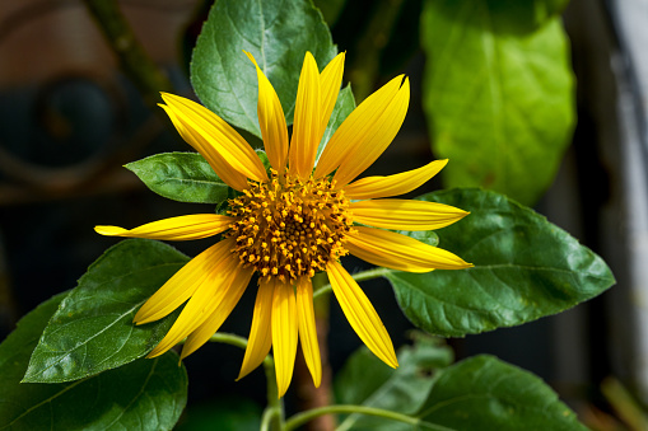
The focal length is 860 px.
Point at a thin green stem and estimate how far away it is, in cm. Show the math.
Position in the image: (357, 279)
Edges: (313, 293), (392, 270)
Size in the image = sqrt((392 - 313)^2 + (293 - 270)^2) = 82 px
Real size: about 2.3 cm
Depth = focal length * real size / size in the image = 860 * 2.3 / 82 = 24.1 cm
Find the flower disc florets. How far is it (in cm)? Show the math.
Position in the image: (290, 225)
Edges: (228, 234), (350, 218)
Size in the image = sqrt((350 - 228)^2 + (234 - 218)^2) = 123 px
Real size: about 3.0 cm
Depth = focal length * real size / size in the image = 860 * 3.0 / 123 = 21.0 cm
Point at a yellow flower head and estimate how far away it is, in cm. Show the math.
Position in the image: (294, 220)
Edges: (182, 357), (409, 85)
Size in the image = sqrt((409 - 182)^2 + (357 - 85)^2) = 354 px
Real size: about 8.4 cm
Depth = focal length * real size / size in the image = 860 * 8.4 / 354 = 20.4 cm
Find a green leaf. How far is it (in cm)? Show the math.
Position in the image: (500, 268)
Edges: (394, 286), (597, 256)
Size in the image = sqrt((597 - 394)^2 + (286 - 256)^2) = 205 px
Real size: about 5.6 cm
Depth = focal length * real size / size in the image = 860 * 5.6 / 205 = 23.5 cm
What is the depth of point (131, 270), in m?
0.21
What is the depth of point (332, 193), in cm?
21.1
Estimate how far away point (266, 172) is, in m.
0.21
